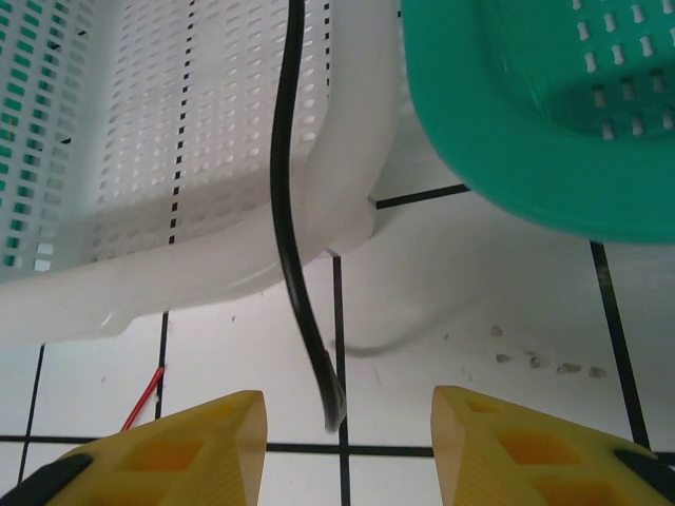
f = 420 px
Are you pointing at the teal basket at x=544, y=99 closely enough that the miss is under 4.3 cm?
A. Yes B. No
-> B
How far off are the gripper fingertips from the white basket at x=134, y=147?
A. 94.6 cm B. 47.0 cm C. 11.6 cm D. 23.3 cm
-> D
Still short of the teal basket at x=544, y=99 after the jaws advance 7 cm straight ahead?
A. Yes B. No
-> A
